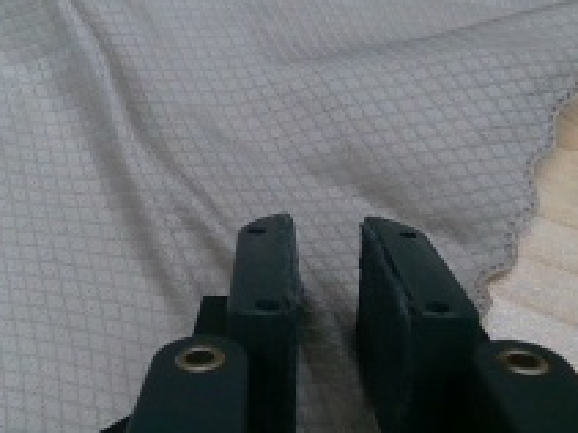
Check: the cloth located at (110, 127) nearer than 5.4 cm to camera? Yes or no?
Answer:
No.
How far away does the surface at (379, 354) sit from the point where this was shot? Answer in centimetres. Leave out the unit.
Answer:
8.2
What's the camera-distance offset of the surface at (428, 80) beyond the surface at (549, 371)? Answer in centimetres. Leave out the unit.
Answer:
6.3
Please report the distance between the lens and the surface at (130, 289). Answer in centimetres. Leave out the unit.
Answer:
11.3
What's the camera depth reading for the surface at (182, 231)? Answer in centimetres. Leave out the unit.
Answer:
11.5
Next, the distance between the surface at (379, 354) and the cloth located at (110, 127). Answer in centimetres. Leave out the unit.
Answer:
8.1
